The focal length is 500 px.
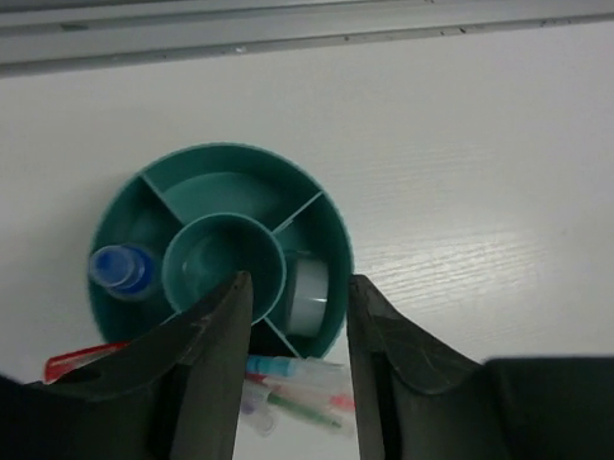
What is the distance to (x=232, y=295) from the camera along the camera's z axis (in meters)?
0.12

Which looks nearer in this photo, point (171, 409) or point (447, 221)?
point (171, 409)

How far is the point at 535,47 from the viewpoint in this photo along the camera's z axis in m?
0.43

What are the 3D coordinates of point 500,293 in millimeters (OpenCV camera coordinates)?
(159, 52, 403)

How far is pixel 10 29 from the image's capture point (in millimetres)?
388

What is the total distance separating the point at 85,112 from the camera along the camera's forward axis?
1.219ft

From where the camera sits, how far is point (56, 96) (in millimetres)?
370

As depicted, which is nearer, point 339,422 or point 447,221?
point 339,422

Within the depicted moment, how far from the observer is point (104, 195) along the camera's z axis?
367mm

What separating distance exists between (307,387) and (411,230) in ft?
0.63

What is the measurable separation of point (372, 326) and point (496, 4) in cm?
44.9

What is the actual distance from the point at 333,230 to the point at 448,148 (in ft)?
0.53

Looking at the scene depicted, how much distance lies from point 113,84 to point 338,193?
7.50 inches

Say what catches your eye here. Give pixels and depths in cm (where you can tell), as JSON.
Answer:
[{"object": "blue-capped glue bottle", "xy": [121, 270], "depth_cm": 21.2}, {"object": "white tape ring", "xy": [311, 292]}, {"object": "round teal plastic organiser cup", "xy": [225, 159], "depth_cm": 31.4}]

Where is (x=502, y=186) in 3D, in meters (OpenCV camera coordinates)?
(0.166, -0.037, 0.414)

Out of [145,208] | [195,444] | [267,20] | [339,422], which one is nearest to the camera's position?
[195,444]

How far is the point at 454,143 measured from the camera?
412mm

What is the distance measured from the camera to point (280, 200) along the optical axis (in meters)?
0.34
